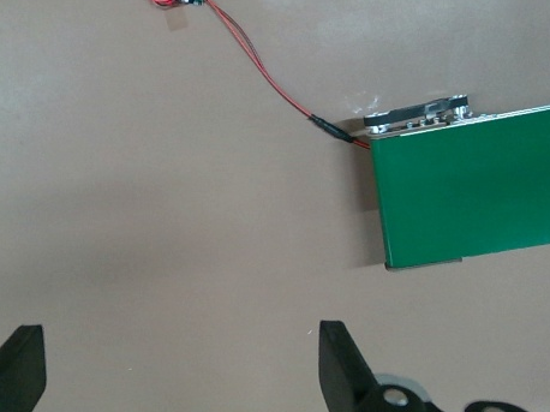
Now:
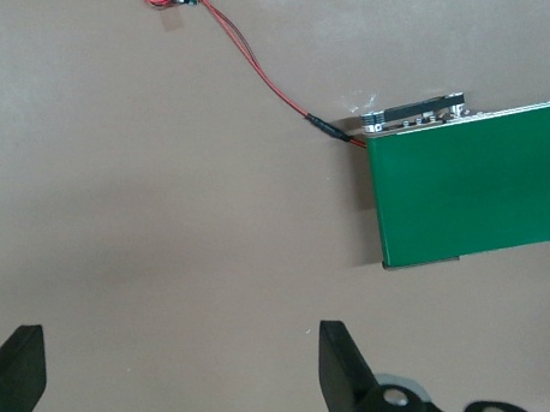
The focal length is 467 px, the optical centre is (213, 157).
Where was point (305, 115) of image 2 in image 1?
[309, 116]
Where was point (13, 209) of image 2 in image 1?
[16, 207]
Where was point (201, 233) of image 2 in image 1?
[203, 233]
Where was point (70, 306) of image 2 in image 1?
[72, 305]
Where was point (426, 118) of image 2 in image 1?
[430, 119]
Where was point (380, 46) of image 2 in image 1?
[384, 47]
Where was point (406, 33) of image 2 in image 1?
[410, 34]
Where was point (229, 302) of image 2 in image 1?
[232, 301]
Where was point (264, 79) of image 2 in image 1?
[268, 80]
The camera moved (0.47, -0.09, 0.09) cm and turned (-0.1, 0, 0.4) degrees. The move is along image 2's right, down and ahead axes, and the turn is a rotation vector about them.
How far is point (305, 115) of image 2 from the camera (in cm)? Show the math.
In image 1: (309, 116)
Lens distortion: small
Without the rotation = (309, 116) rotated by (0.1, 0, -0.4) degrees = (309, 115)
Shift in x = 309 - 305 = 4 px, too small to triangulate
Depth by eye: about 56.5 cm
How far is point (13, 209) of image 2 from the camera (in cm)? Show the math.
In image 1: (16, 207)
Lens distortion: small
Without the rotation = (16, 207) rotated by (0.1, 0, -0.4) degrees = (16, 208)
Shift in x = 16 - 13 = 3 px, too small to triangulate
Depth by eye: about 60.6 cm
